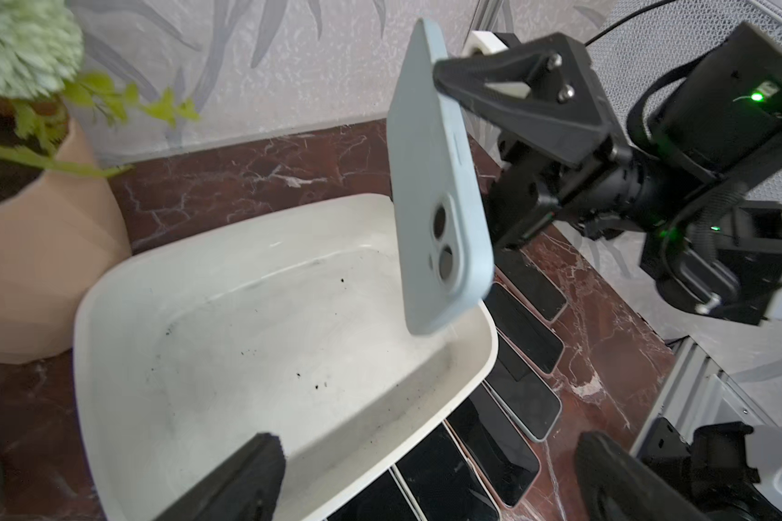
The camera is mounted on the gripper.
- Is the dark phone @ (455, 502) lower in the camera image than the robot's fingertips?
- Yes.
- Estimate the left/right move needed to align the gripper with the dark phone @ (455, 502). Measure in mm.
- Right: 30 mm.
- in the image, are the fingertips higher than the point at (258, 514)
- Yes.
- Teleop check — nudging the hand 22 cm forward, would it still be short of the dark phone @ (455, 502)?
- No.
